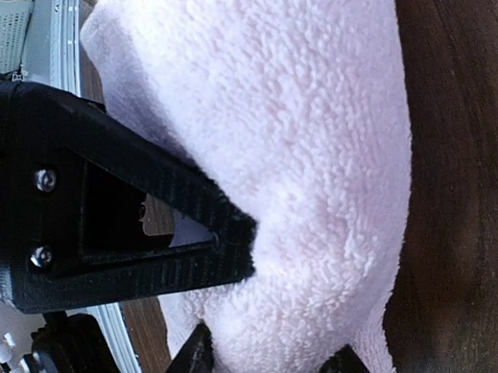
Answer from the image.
In its own frame, the gripper should go toward the towel at x=247, y=53 by 0.4 cm left and 8.3 cm up.
